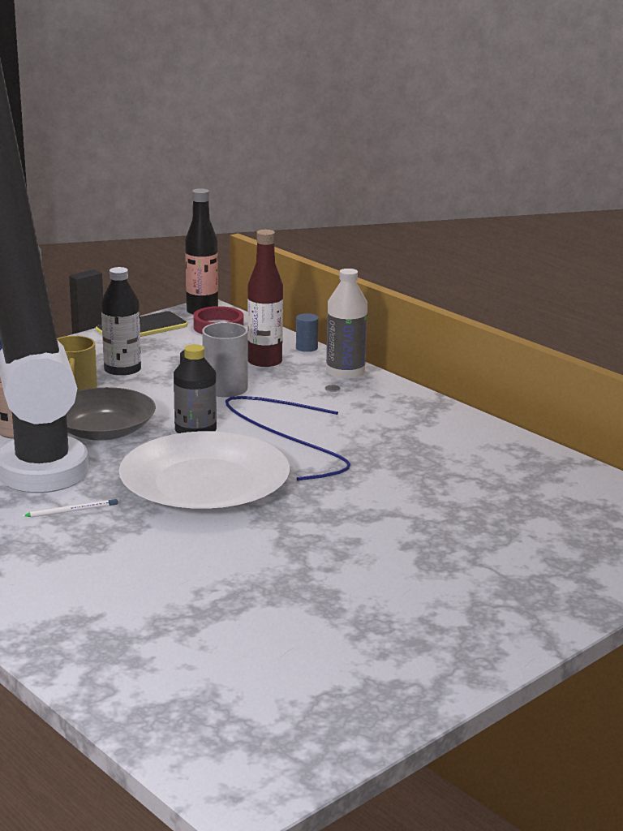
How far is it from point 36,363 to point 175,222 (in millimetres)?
3886

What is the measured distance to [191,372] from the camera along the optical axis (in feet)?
6.95

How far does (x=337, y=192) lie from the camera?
5849 millimetres

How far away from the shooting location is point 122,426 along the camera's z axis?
2.17 m

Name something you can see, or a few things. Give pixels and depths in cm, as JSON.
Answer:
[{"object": "bottle", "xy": [121, 325], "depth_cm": 232.9}]

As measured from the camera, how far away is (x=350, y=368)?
2366mm

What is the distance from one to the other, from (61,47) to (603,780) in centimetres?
385.1

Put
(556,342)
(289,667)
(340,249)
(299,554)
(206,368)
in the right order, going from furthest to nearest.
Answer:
(340,249)
(556,342)
(206,368)
(299,554)
(289,667)

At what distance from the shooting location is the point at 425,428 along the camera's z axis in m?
2.20

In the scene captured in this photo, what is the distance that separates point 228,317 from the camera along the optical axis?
2606mm

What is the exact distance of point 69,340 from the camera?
232.0cm

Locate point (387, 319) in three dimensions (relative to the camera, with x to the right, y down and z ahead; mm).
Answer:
(133, -168, 2457)

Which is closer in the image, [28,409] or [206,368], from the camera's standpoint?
[28,409]

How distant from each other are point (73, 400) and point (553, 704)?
3.343 ft

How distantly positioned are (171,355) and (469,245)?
134.89 inches

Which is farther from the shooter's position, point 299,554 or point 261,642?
point 299,554

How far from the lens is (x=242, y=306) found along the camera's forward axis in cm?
275.9

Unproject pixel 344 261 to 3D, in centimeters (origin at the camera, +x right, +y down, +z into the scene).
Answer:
(12.8, -60.1, 549.1)
